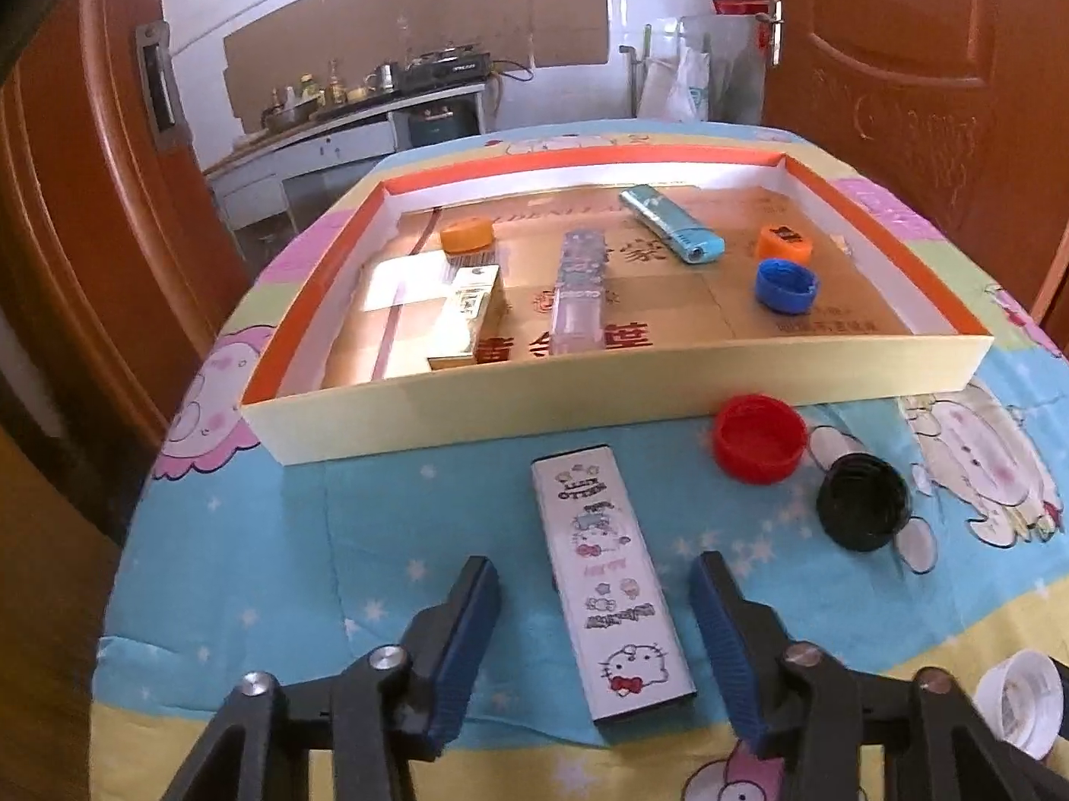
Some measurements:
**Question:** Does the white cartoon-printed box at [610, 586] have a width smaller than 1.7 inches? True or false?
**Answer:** true

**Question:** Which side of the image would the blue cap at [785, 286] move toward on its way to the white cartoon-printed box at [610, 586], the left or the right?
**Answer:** left

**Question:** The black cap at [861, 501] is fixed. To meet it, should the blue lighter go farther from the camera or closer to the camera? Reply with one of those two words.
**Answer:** closer

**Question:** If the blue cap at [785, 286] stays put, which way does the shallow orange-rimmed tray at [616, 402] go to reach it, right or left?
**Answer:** right

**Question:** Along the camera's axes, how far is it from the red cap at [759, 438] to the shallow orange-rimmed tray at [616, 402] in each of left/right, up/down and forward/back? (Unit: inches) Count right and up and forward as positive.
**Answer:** -1.8, 0.4, 0.1

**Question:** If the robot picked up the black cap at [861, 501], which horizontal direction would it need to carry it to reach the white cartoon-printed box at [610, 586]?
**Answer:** left

